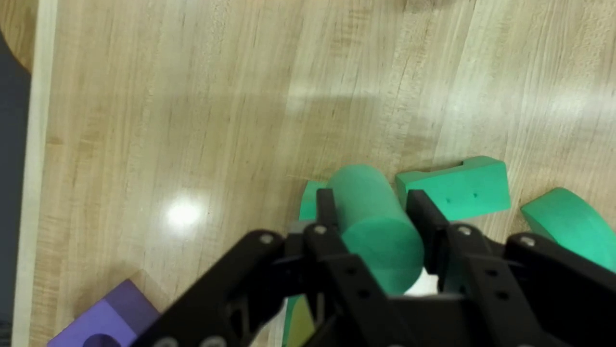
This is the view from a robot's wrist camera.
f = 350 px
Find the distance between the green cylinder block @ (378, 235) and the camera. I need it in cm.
13.7 centimeters.

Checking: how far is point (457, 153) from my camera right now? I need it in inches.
11.8 inches.

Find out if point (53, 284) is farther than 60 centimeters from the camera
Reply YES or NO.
NO.

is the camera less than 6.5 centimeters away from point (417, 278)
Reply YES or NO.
NO.

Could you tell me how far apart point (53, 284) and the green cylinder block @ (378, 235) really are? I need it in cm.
36.4 centimeters.

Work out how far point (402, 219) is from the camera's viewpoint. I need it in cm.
13.8 centimeters.

